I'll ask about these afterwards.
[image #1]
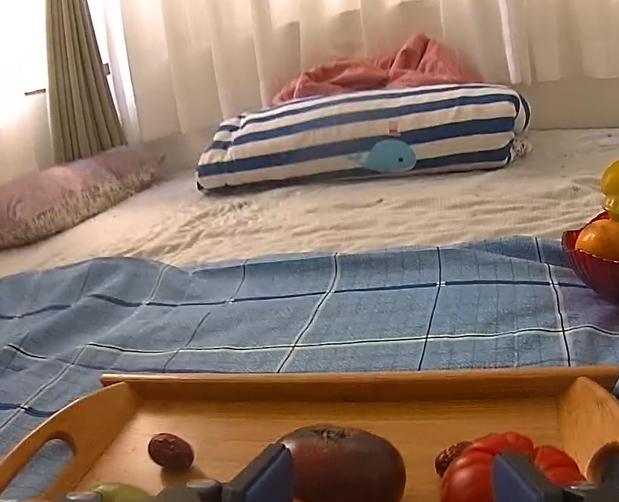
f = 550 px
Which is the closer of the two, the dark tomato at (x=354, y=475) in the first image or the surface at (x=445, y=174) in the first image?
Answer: the dark tomato at (x=354, y=475) in the first image
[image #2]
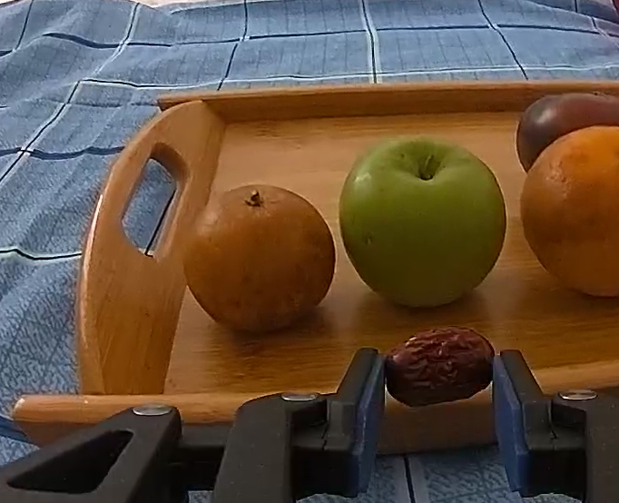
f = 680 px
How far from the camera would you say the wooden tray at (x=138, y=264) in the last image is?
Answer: about 260 millimeters
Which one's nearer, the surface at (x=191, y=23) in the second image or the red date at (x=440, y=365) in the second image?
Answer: the red date at (x=440, y=365) in the second image
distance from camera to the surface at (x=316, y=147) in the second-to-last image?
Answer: about 1141 millimeters
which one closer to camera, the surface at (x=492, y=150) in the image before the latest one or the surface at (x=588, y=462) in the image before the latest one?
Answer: the surface at (x=588, y=462) in the image before the latest one
